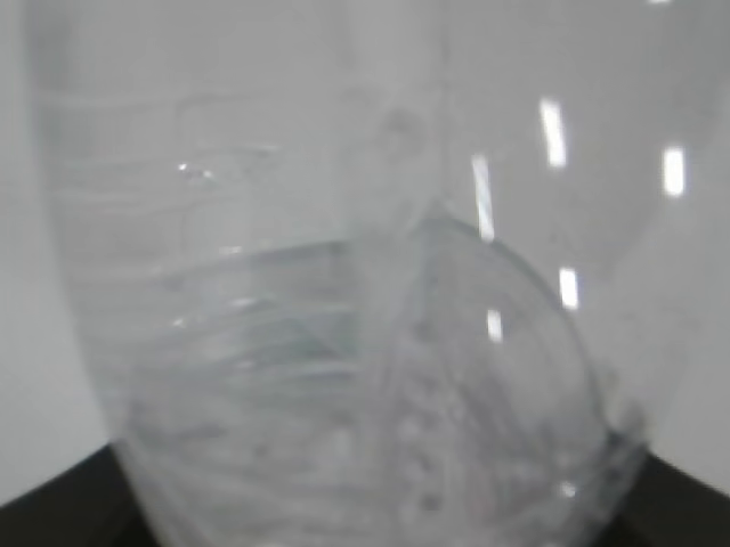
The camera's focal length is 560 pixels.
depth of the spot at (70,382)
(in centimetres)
Approximately 43.4 cm.
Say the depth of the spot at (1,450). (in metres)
Roughly 0.371 m.
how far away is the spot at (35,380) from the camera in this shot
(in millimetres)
Close to 402 mm.
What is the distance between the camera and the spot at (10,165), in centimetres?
Roughly 37.8 cm from the viewpoint.
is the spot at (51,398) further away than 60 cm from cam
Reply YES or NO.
NO
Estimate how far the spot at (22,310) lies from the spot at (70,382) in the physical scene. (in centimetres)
About 7.6 cm.
